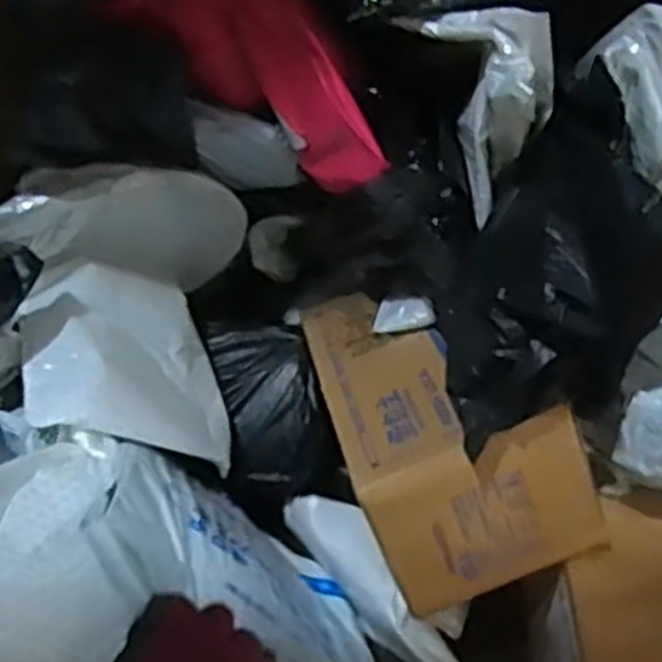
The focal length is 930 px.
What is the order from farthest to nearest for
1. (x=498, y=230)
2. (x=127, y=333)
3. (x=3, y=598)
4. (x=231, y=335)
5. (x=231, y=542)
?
(x=231, y=335) > (x=127, y=333) > (x=231, y=542) > (x=498, y=230) > (x=3, y=598)

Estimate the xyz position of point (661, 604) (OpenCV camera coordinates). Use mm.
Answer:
(234, 193, 647)

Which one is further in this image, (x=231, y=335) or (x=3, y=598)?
(x=231, y=335)

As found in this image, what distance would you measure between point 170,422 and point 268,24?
1.006ft

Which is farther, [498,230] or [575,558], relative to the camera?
[575,558]

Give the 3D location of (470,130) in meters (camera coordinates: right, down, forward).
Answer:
(0.092, -0.132, 0.607)

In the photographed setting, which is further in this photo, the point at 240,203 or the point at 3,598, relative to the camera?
the point at 240,203

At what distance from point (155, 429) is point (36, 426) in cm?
9.8

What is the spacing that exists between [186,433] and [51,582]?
205 mm

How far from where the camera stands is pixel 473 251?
25.06 inches

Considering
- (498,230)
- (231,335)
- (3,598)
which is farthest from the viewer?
(231,335)

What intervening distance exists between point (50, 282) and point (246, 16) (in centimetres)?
27.3

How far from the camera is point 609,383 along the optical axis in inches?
23.44

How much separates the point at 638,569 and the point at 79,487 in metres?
0.401

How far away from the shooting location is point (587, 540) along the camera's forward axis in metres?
0.684

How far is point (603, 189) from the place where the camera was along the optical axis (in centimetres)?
55.2

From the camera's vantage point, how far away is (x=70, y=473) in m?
0.624

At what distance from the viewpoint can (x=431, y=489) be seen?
2.073ft

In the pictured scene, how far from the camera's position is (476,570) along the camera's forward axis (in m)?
0.670

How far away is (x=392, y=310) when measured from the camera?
78.1 cm

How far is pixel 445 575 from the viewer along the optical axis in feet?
2.190

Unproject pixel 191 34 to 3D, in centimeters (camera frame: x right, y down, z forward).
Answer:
(-9.3, -19.9, 62.7)

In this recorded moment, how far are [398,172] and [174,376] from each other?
25.5 cm
